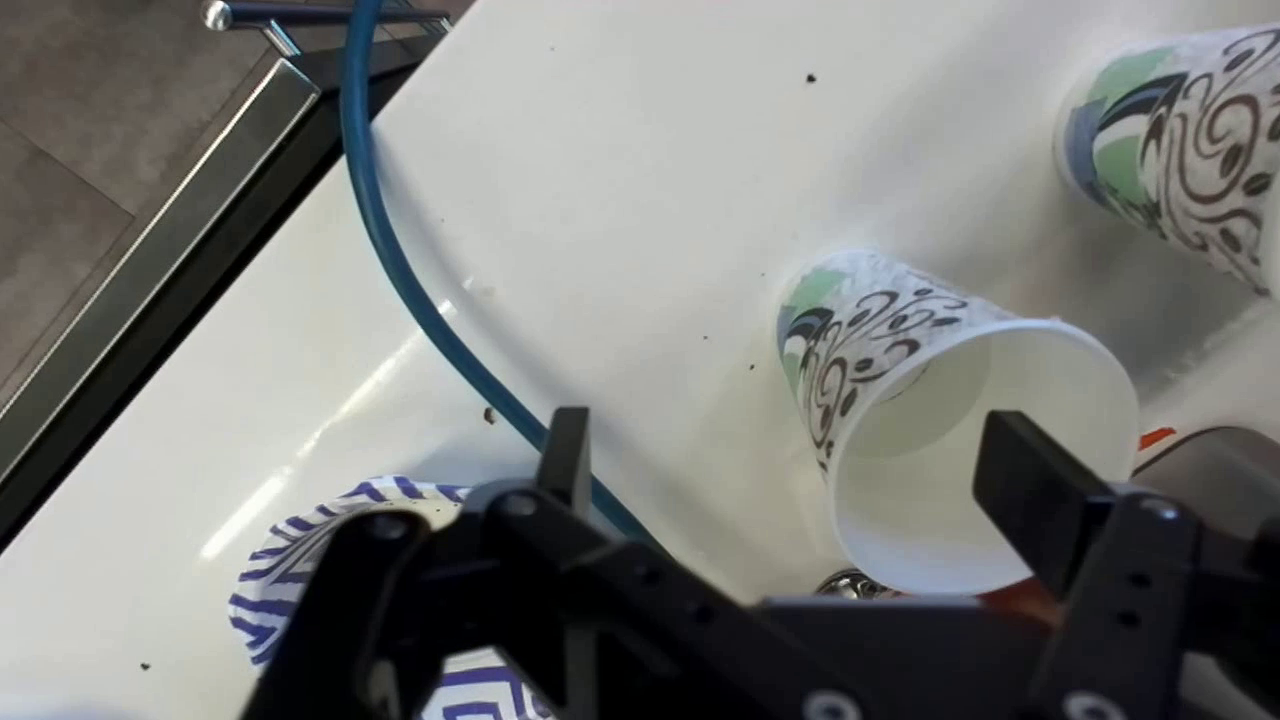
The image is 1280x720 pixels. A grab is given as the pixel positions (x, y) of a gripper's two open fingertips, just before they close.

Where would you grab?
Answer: [[394, 314], [466, 277]]

